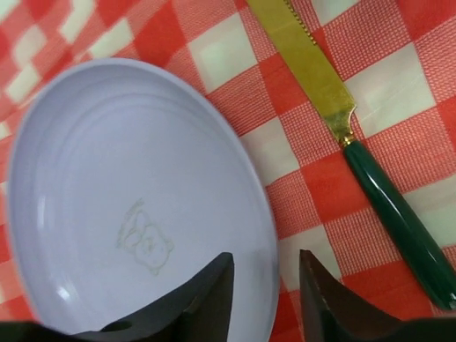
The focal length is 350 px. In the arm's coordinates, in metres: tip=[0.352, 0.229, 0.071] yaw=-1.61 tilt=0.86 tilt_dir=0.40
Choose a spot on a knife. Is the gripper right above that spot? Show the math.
Knife: at (305, 57)
Spot straight below the gripper: (292, 246)
Offset right in the picture ~ 0.009 m
Offset up in the picture ~ 0.087 m
Picture right, in the arm's axes = (cos(yaw), sin(yaw)) = (cos(-1.61), sin(-1.61)) = (-0.039, -0.999)
Picture up, in the arm's axes = (-sin(yaw), cos(yaw)) = (0.999, -0.039)
Move = offset right * picture right + offset up * picture up = 0.009 * (-0.039, -0.999) + 0.087 * (0.999, -0.039) = (0.087, -0.012) m
Goal = tip + move = (0.352, 0.229) + (0.087, -0.012) = (0.439, 0.217) m
Length of the move = sqrt(0.087**2 + (-0.012)**2) = 0.088 m
Lined up (within 0.02 m)? 0.088 >= 0.02, so no
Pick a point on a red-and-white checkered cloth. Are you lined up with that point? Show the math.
Red-and-white checkered cloth: at (451, 79)
Spot straight below the gripper: (292, 246)
Offset right in the picture ~ 0.068 m
Offset up in the picture ~ 0.072 m
Picture right, in the arm's axes = (cos(yaw), sin(yaw)) = (cos(-1.61), sin(-1.61)) = (-0.039, -0.999)
Picture up, in the arm's axes = (-sin(yaw), cos(yaw)) = (0.999, -0.039)
Move = offset right * picture right + offset up * picture up = 0.068 * (-0.039, -0.999) + 0.072 * (0.999, -0.039) = (0.069, -0.071) m
Goal = tip + move = (0.352, 0.229) + (0.069, -0.071) = (0.421, 0.158) m
Length of the move = sqrt(0.069**2 + (-0.071)**2) = 0.099 m
Lined up (within 0.02 m)? 0.099 >= 0.02, so no
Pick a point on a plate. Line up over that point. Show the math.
Plate: at (134, 184)
Spot straight below the gripper: (292, 246)
Offset right in the picture ~ -0.100 m
Offset up in the picture ~ 0.031 m
Picture right, in the arm's axes = (cos(yaw), sin(yaw)) = (cos(-1.61), sin(-1.61)) = (-0.039, -0.999)
Picture up, in the arm's axes = (-sin(yaw), cos(yaw)) = (0.999, -0.039)
Move = offset right * picture right + offset up * picture up = -0.100 * (-0.039, -0.999) + 0.031 * (0.999, -0.039) = (0.035, 0.099) m
Goal = tip + move = (0.352, 0.229) + (0.035, 0.099) = (0.387, 0.328) m
Length of the move = sqrt(0.035**2 + 0.099**2) = 0.105 m
Lined up to begin with (within 0.02 m)? 0.105 >= 0.02, so no
